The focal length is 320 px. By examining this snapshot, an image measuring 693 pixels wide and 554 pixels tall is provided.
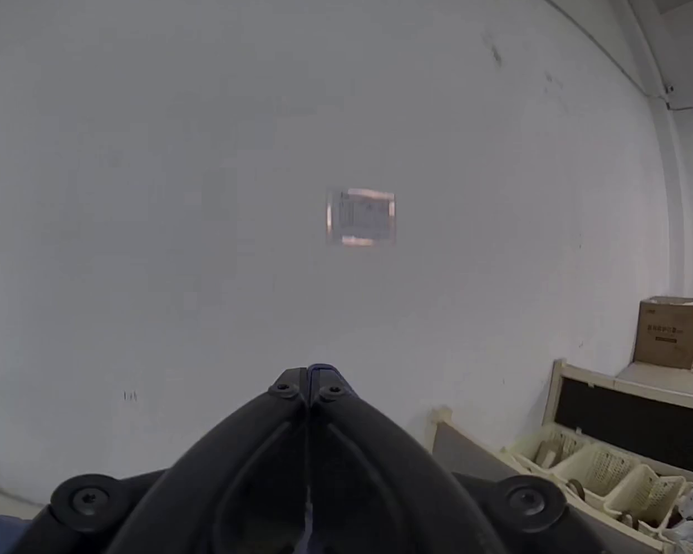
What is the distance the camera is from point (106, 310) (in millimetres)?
690

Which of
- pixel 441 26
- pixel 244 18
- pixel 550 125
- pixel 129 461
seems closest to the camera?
pixel 129 461

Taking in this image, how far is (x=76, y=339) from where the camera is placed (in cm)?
65.4

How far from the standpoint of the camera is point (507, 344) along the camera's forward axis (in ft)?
4.10

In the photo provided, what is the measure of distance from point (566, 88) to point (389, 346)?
1.93m

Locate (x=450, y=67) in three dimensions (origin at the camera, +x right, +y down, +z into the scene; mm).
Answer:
(465, -861, 1094)

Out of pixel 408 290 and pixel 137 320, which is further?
pixel 408 290

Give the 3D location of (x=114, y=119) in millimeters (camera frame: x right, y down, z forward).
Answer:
(-657, -437, 655)

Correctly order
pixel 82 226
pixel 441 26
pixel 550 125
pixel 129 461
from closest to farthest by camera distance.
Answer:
pixel 82 226 → pixel 129 461 → pixel 441 26 → pixel 550 125

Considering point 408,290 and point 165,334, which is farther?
point 408,290

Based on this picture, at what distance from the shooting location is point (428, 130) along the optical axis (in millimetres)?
1053

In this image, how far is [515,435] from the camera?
132.4 centimetres

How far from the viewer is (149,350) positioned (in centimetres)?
74.1

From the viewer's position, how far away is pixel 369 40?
94.7cm

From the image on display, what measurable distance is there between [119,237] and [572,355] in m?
2.13

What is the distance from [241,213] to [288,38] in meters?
0.62

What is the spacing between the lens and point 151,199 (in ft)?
2.38

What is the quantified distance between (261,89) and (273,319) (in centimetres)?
69.2

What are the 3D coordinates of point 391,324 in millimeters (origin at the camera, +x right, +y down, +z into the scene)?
(147, 155, 1018)

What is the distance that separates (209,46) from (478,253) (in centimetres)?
119.4

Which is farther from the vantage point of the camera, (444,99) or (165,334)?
(444,99)

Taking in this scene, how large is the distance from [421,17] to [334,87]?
63.3 cm

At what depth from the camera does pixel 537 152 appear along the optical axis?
1.31m
